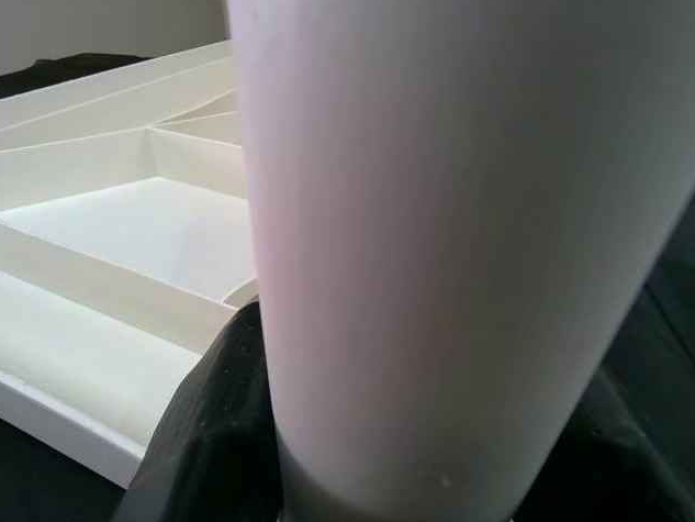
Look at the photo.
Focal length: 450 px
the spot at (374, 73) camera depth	4.5 centimeters.
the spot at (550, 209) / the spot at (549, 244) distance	0.4 centimeters.
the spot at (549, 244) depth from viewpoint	4.9 centimeters.
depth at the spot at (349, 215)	5.3 centimeters.
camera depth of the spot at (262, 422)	5.8 centimeters.
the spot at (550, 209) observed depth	4.7 centimeters.
